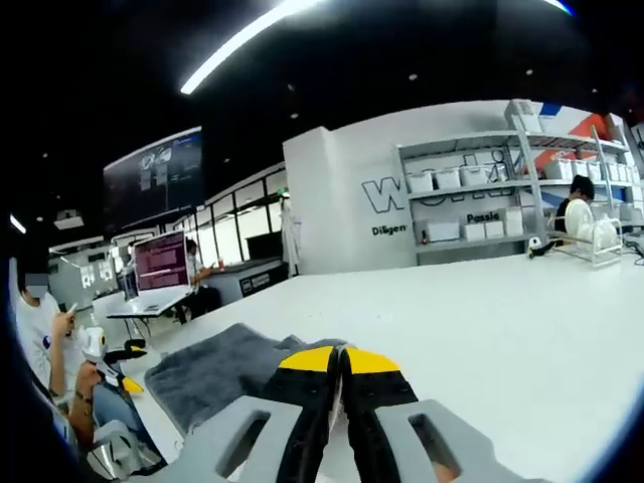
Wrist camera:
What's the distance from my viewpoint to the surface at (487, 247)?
6.8 feet

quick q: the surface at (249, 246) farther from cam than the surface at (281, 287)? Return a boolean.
true

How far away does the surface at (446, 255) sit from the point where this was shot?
7.6 feet

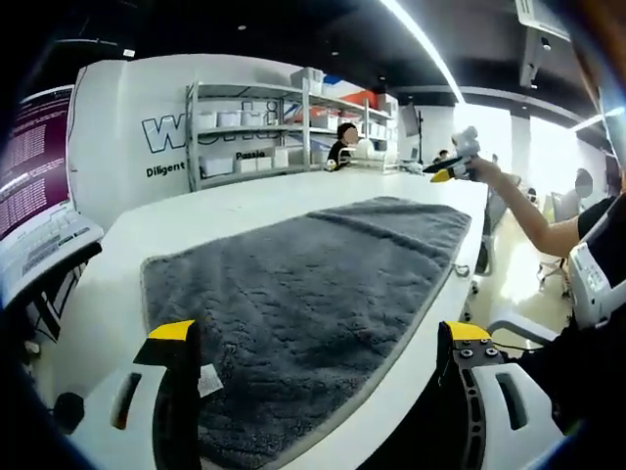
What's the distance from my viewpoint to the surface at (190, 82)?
5.7 feet

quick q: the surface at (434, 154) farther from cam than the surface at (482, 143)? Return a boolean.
true

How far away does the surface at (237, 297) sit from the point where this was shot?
0.7 feet

